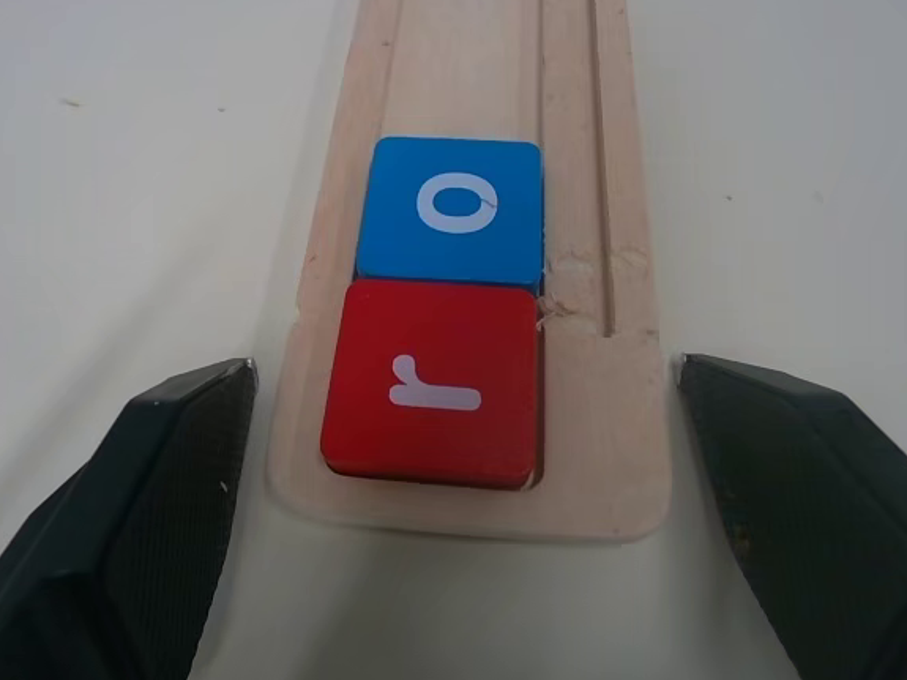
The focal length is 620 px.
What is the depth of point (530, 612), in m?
0.087
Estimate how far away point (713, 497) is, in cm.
9.0
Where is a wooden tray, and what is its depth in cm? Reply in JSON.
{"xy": [488, 37], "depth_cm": 13.8}
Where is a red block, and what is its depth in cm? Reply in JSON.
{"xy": [436, 373], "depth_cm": 8.7}
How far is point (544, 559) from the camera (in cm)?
9.0
